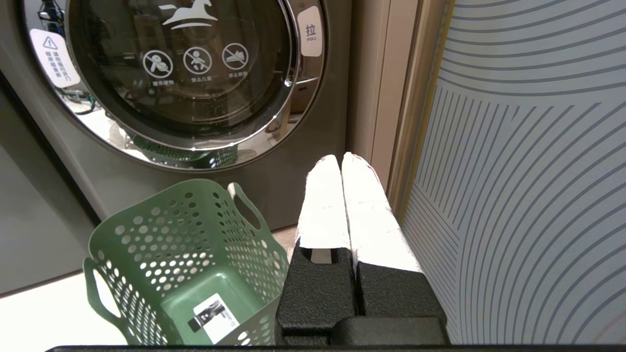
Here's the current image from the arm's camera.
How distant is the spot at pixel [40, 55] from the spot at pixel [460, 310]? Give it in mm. 783
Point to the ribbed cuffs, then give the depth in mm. ribbed cuffs not found
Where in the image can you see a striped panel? [528, 171]
